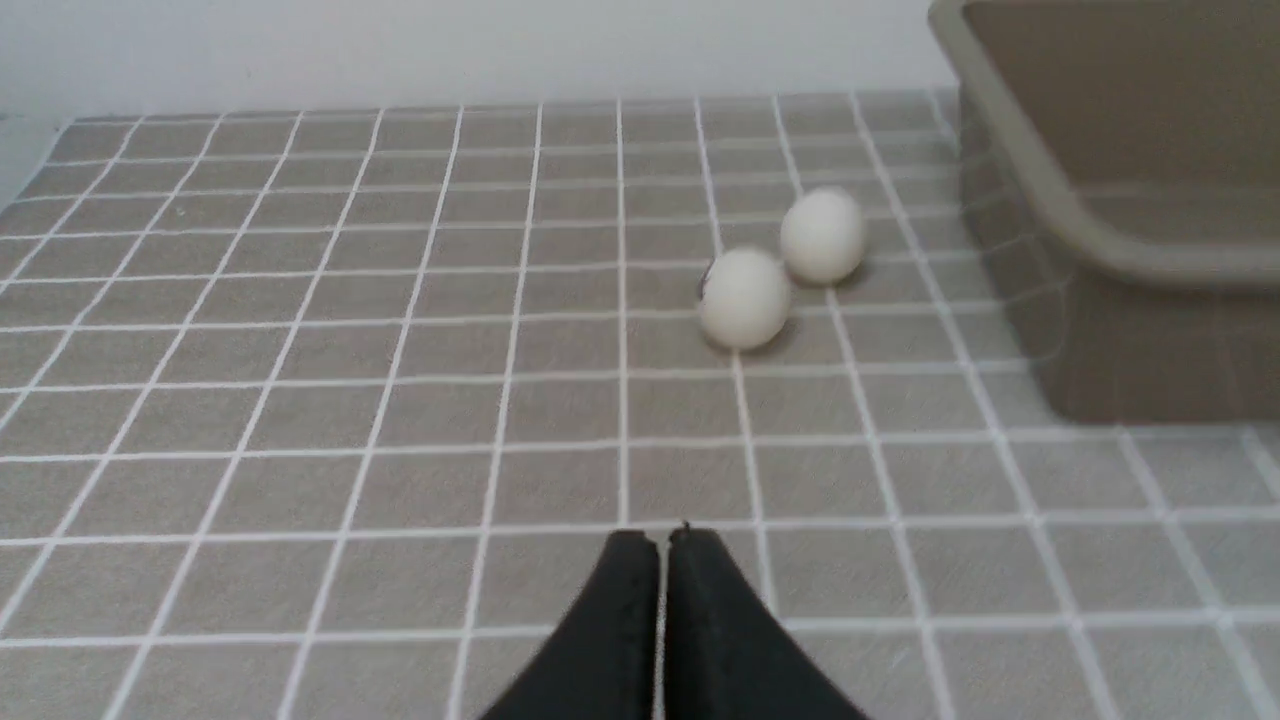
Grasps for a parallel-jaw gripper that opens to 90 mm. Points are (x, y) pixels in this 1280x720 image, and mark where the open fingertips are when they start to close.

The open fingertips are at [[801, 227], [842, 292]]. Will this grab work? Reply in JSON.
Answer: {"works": true}

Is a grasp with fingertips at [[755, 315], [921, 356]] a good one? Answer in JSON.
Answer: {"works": false, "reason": "misses"}

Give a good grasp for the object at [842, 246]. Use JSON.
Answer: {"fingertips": [[749, 261], [891, 255]]}

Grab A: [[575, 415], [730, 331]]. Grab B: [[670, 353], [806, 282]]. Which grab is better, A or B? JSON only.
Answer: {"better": "B", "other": "finger_hits_object"}

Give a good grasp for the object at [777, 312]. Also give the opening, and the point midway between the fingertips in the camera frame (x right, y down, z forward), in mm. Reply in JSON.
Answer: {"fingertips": [[670, 314], [814, 317]], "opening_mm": 61, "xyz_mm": [42, -24, 381]}

